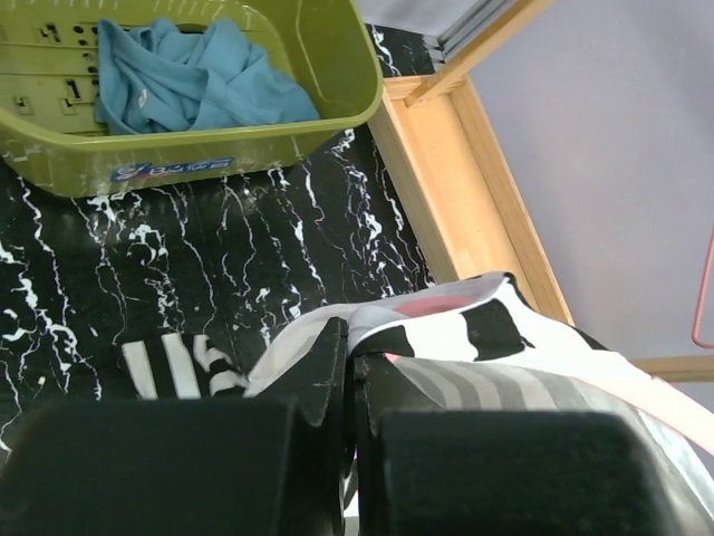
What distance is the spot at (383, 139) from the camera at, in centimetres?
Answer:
Approximately 68.7 cm.
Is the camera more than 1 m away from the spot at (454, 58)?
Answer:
No
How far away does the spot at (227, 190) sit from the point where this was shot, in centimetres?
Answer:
Roughly 54.5 cm from the viewpoint.
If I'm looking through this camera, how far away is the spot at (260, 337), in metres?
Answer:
Roughly 0.525 m.
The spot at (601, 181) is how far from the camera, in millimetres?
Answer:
About 733 mm from the camera.
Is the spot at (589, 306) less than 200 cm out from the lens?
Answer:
Yes
